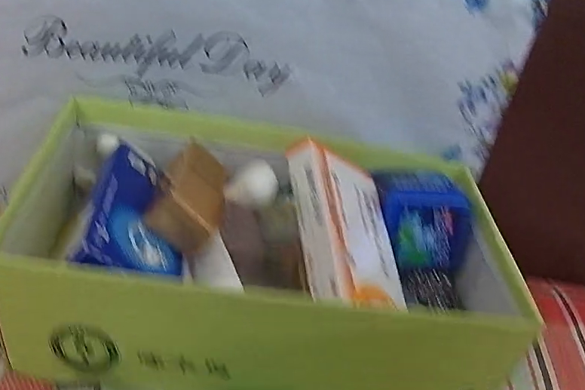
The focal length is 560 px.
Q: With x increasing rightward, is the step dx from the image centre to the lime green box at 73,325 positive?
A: no
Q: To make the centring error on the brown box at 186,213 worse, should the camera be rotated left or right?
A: right
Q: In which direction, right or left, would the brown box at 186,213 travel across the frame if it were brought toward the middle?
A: right
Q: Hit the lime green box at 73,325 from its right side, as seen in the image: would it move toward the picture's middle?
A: no
